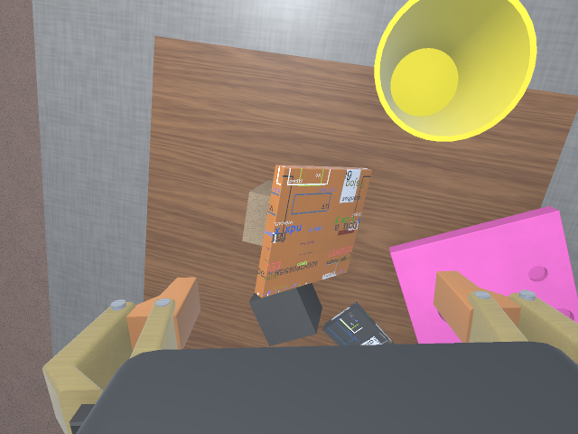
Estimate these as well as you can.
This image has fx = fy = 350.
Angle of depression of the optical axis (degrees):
71
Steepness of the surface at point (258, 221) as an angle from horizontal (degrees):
0
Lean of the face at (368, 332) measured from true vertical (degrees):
82
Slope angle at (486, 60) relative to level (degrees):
83
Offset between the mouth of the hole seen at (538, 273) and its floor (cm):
0.5
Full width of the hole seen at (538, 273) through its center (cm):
1.4
